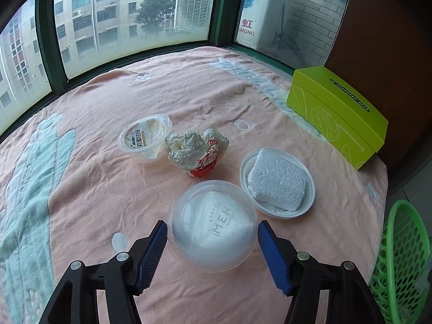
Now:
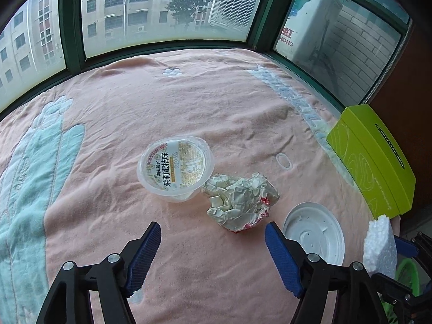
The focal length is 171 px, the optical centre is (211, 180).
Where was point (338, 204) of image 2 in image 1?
[304, 152]
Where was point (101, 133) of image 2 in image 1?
[89, 131]
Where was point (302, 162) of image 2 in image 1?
[260, 123]
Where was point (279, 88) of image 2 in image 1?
[238, 72]
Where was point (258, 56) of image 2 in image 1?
[220, 49]
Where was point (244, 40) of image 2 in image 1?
[206, 38]
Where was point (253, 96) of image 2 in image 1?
[212, 82]
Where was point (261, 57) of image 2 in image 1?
[222, 50]
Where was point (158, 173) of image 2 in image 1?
[133, 143]
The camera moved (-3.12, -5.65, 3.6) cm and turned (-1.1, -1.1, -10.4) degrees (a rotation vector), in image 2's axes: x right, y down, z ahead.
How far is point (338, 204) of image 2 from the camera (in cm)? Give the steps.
Same point in image 1: (304, 152)
Lens distortion: too large to triangulate
Depth by eye ≈ 19.9 cm
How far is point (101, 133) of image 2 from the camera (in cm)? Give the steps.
Same point in image 1: (89, 131)
Lens distortion: too large to triangulate
Depth by eye ≈ 18.9 cm
